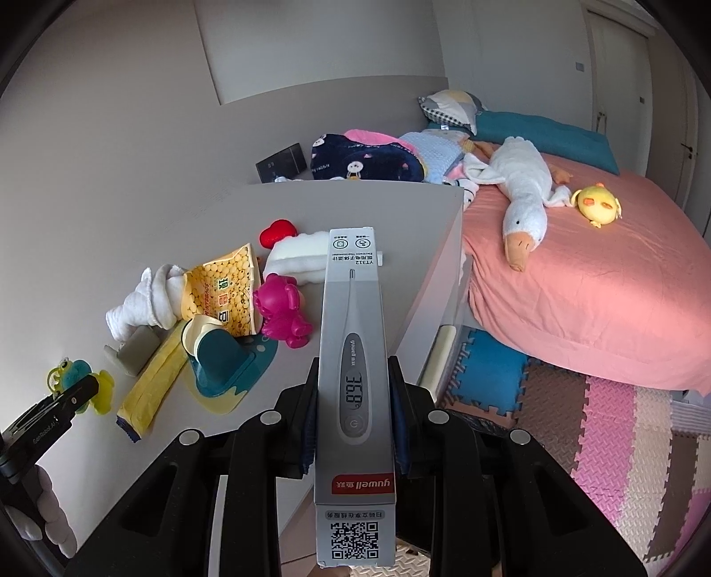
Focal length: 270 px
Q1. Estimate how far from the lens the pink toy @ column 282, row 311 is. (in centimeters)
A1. 20.6 centimeters

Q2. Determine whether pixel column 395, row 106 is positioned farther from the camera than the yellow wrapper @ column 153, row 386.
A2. Yes

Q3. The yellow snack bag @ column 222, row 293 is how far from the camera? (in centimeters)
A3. 24.7 centimeters

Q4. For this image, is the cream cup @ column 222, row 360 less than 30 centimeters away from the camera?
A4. Yes

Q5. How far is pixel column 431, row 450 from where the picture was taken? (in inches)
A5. 2.6 inches

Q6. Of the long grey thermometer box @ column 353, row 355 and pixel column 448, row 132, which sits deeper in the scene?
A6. Pixel column 448, row 132

